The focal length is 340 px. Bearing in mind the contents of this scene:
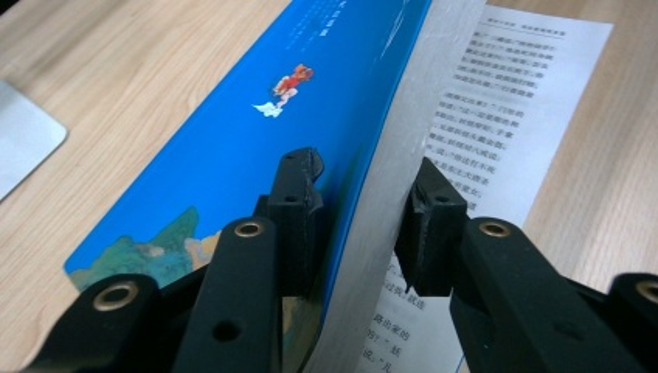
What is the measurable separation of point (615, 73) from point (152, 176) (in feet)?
0.858

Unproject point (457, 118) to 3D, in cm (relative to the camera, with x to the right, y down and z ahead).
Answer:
(6.9, -3.7, 18.3)

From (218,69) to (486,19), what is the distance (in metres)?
0.184

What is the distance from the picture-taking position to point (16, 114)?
0.270 meters

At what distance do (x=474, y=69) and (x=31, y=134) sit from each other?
0.318m

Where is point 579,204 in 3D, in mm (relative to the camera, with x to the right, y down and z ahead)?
(112, 8, 149)

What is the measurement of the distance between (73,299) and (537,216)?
24.1 cm

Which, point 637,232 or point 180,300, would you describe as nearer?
point 180,300

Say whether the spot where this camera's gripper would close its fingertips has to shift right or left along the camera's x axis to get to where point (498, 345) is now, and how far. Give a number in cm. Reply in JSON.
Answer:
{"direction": "right", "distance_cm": 1.8}

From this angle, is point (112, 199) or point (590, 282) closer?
point (590, 282)

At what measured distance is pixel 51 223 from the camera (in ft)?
0.694

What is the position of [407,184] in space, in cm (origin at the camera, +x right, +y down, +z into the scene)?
(1.9, -0.1, 8.4)

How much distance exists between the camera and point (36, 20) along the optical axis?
341mm

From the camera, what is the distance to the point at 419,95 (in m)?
0.085

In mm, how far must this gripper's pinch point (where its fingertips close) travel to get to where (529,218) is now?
91

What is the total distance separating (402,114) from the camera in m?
0.084

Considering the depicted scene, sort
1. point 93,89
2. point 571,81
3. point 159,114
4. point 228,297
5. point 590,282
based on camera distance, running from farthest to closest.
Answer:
point 93,89, point 159,114, point 571,81, point 590,282, point 228,297

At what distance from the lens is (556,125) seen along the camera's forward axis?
16.9 cm

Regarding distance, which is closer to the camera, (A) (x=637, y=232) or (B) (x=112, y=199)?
(A) (x=637, y=232)

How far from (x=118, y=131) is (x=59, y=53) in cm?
14.1

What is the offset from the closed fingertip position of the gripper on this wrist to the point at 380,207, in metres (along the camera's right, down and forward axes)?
(0.003, 0.003, -0.029)

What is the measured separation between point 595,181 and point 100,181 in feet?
0.916

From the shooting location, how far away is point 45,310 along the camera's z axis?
18.3 cm

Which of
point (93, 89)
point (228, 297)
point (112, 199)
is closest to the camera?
point (228, 297)

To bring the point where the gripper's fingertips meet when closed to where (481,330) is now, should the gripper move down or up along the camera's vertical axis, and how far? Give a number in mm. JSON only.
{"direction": "down", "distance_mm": 25}

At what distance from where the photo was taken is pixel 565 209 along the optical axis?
0.150 metres

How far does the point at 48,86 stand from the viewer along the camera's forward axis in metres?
0.282
